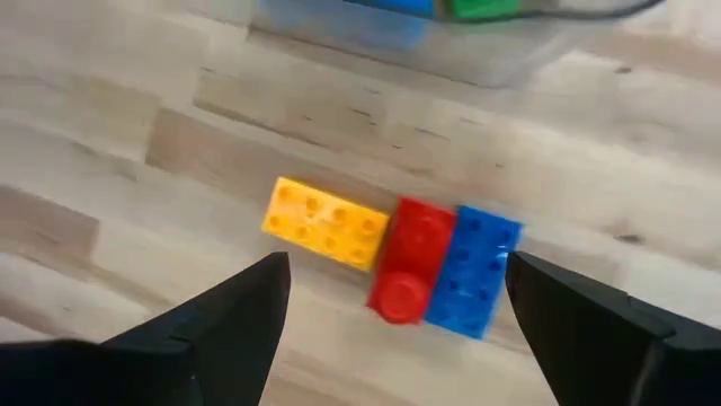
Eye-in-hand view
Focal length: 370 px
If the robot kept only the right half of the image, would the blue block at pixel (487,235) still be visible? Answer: Yes
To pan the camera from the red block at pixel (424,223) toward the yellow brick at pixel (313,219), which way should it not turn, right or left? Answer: Right
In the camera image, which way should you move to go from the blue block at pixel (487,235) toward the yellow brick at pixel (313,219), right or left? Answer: Left
